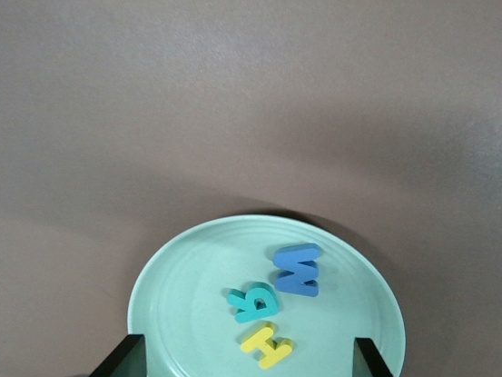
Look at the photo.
Q1. the teal letter how wide
A1. Side to side, the width of the teal letter is about 3.2 cm.

Q2. Estimate the distance between the camera and the teal letter.
A2. The z-distance from the camera to the teal letter is 26.0 cm.

